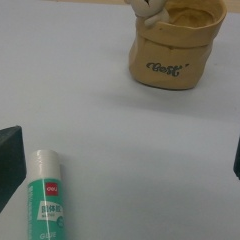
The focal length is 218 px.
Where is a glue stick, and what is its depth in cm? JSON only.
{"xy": [45, 199], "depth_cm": 15.0}
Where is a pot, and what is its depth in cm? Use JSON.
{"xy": [174, 45], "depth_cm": 19.1}
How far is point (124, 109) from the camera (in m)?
0.23
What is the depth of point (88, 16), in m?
0.35
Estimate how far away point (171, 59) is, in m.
0.20
